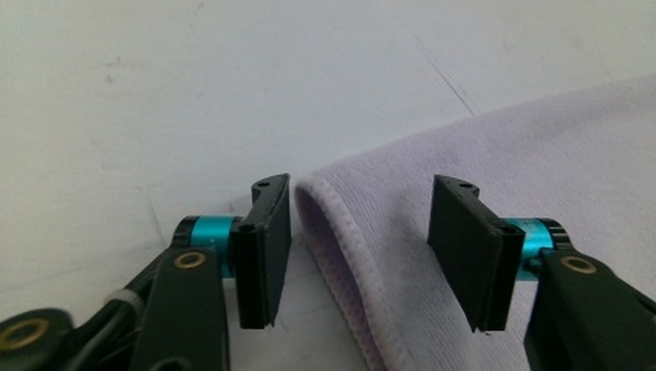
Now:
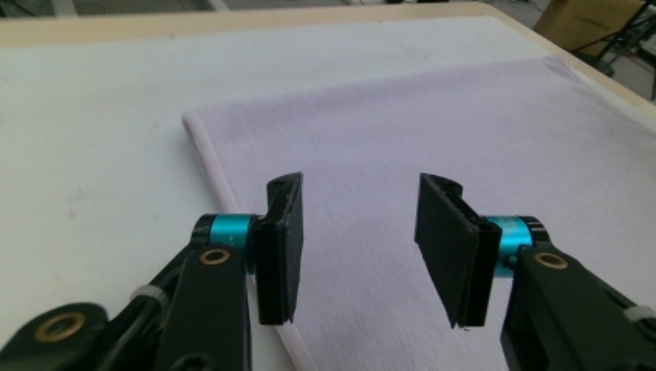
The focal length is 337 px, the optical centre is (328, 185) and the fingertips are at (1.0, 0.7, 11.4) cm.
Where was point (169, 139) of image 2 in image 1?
[216, 22]
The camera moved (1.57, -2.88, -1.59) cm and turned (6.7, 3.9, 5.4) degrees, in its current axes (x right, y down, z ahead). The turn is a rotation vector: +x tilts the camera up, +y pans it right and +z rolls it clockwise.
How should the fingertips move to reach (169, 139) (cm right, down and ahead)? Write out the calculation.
Same point in image 1: (216, 22)
Lens distortion: small
Corrected for the turn = (216, 22) rotated by (-6.7, -3.9, -5.4) degrees = (183, 77)
Shift in y = 77 - 139 = -62 px
Pixels from centre = 77 - 185 = -108 px
Depth = (focal length · move down - pixels from centre · move ahead) / shift = (337 · (-2.88) - (-108) · (-1.59)) / (-62) = (-970.56 - 171.72) / (-62) = -1142.28 / (-62) = 18.4 cm
Right of the camera = (x - centre x) · depth / focal length = (169 - 328) · 18.4 / 337 = -8.7 cm
Down from the camera = (y - centre y) · depth / focal length = (139 - 185) · 18.4 / 337 = -2.5 cm
Offset = (right, down, depth) - fingertips = (-8.7, -2.5, 18.4) - (1.0, 0.7, 11.4) = (-9.7, -3.2, 7.0) cm
Would the fingertips close on that exact spot? no
